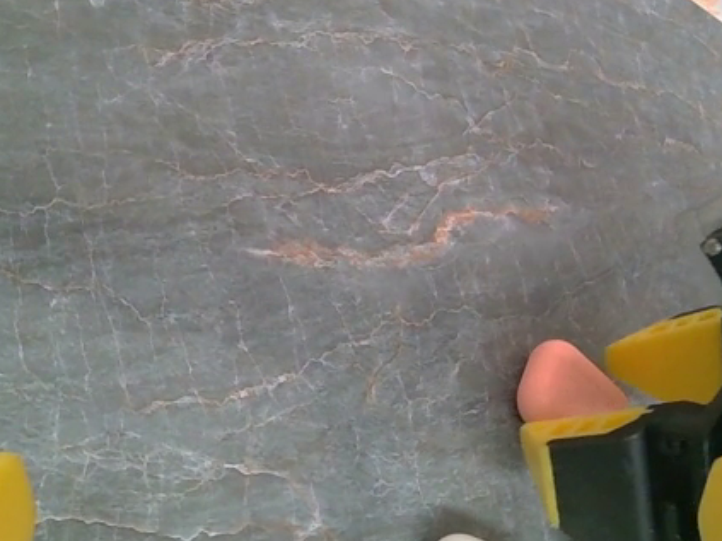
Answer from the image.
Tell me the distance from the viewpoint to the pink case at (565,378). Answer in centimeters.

The camera is 30.2 centimeters from the pink case at (565,378).

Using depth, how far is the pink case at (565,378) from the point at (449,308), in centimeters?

It's about 6.0 centimeters.

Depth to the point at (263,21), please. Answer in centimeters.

28.9 centimeters or so.

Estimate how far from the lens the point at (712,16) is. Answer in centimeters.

It's roughly 53.2 centimeters from the lens.

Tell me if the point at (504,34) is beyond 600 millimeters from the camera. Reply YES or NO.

NO

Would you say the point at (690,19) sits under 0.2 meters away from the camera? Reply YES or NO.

NO

